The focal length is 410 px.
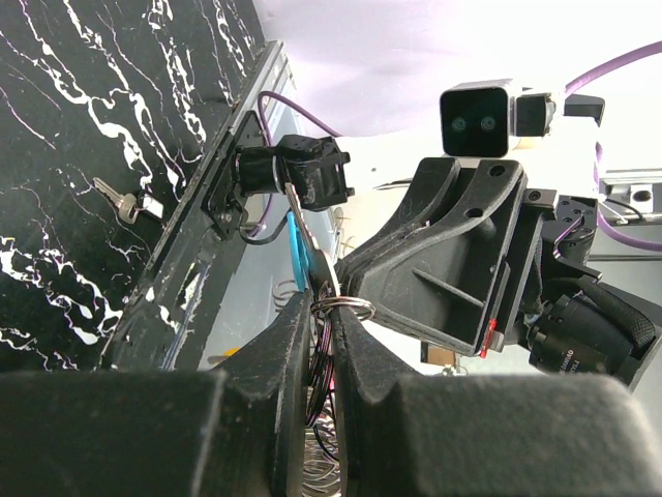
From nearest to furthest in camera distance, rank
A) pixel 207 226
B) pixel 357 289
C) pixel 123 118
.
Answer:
1. pixel 357 289
2. pixel 123 118
3. pixel 207 226

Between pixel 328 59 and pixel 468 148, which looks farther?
pixel 328 59

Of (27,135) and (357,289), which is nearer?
(357,289)

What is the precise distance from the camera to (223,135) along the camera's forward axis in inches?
20.19

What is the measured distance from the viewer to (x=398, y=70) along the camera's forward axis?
0.697m

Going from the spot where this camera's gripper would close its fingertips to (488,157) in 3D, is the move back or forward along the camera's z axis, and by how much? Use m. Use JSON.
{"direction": "forward", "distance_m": 0.095}

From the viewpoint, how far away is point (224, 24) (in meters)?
0.515

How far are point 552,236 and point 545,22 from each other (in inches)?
19.22

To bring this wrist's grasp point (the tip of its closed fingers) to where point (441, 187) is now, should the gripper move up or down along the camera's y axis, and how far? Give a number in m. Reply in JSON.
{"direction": "up", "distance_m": 0.053}

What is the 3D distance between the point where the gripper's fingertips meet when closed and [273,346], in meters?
0.058

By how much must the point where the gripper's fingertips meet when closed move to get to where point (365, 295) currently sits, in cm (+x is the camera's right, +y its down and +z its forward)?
(1.8, -0.3, 0.2)

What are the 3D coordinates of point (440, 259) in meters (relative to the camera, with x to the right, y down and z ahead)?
(0.054, 0.004, 0.186)

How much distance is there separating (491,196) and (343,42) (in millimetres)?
573

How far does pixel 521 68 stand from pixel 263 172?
470 millimetres

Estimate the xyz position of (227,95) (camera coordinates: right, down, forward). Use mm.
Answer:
(-124, -200, 521)

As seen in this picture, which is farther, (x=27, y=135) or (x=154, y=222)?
(x=154, y=222)

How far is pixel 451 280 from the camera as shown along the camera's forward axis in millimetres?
196

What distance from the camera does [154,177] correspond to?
38.6 cm

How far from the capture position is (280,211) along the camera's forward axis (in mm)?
704

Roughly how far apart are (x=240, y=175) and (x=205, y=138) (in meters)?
0.069

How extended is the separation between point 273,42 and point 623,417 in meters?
0.743

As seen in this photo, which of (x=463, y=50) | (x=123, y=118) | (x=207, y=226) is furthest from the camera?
(x=463, y=50)

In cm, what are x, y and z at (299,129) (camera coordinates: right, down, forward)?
(-4.7, -23.7, 79.3)

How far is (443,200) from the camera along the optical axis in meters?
0.213

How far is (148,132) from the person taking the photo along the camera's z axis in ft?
1.241

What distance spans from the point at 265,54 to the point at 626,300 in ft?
1.942

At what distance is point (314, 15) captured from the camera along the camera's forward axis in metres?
0.634
